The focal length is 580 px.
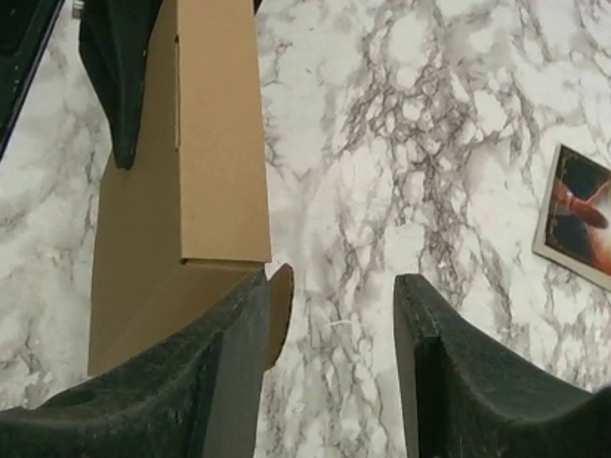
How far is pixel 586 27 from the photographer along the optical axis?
737 millimetres

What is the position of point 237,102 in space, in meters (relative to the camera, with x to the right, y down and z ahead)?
(-0.025, -0.047, 0.220)

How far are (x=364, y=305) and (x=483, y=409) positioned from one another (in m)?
0.47

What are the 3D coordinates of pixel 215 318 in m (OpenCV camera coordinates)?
(-0.017, 0.017, 0.112)

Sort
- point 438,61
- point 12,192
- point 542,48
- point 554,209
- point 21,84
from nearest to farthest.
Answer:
point 12,192
point 21,84
point 554,209
point 438,61
point 542,48

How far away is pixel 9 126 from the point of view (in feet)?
1.69

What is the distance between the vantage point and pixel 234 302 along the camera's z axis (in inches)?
4.78

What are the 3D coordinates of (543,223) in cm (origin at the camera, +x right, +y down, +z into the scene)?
(24.8, -0.5, 58.7)

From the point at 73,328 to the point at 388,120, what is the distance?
1.165ft

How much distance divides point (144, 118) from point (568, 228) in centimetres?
47.4

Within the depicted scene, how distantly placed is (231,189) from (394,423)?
353 mm

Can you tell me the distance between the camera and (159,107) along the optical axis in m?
0.24

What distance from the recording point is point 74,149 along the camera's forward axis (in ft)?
1.70

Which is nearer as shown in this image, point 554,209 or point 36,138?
point 36,138

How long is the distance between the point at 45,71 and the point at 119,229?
0.30 m

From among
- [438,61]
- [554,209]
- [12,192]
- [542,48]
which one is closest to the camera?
[12,192]

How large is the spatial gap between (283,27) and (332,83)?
8.2cm

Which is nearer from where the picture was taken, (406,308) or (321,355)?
(406,308)

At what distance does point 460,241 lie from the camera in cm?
57.2

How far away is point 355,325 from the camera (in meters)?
0.52

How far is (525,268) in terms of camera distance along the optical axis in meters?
0.58

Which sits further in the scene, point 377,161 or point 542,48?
point 542,48

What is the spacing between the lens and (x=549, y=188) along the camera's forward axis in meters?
0.61
